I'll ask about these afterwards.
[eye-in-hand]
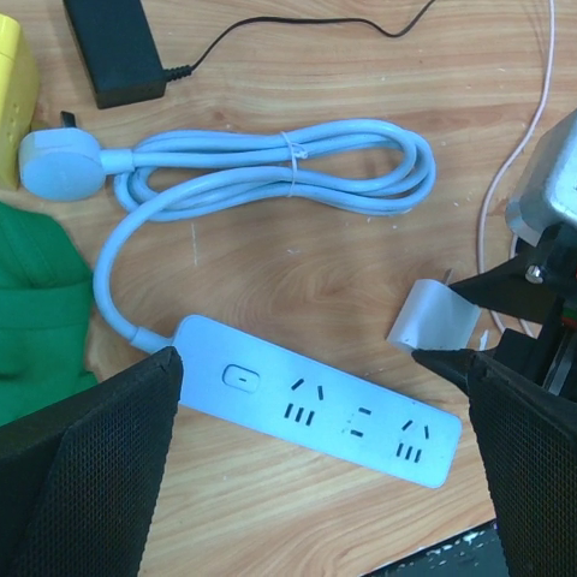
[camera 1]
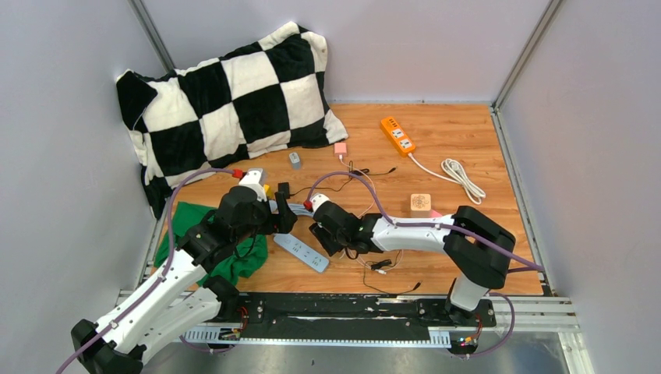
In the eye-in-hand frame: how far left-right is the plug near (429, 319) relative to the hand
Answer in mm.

60 to the right

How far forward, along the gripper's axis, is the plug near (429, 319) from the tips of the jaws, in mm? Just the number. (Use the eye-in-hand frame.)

101

